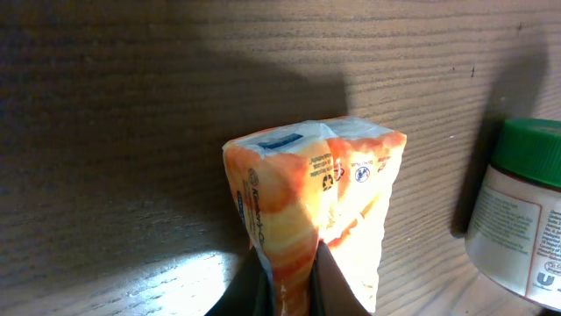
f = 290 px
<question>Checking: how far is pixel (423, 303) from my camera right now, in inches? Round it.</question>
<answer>8 inches.</answer>
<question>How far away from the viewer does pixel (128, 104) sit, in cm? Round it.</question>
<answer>7 centimetres.</answer>
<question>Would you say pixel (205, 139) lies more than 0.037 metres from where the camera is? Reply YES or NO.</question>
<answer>YES.</answer>
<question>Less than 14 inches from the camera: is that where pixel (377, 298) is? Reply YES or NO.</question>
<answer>YES.</answer>
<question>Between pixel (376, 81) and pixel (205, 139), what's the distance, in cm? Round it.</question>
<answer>7 centimetres.</answer>
